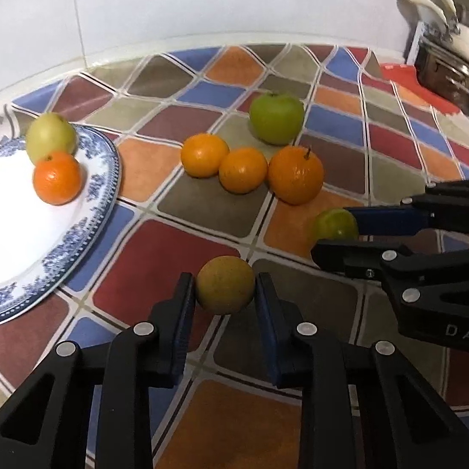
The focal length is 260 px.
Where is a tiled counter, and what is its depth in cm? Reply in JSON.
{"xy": [158, 286], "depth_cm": 14.1}
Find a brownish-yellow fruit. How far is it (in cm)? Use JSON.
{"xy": [224, 284], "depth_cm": 11.1}
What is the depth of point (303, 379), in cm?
6.6
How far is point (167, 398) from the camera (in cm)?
10.2
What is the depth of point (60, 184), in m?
0.16
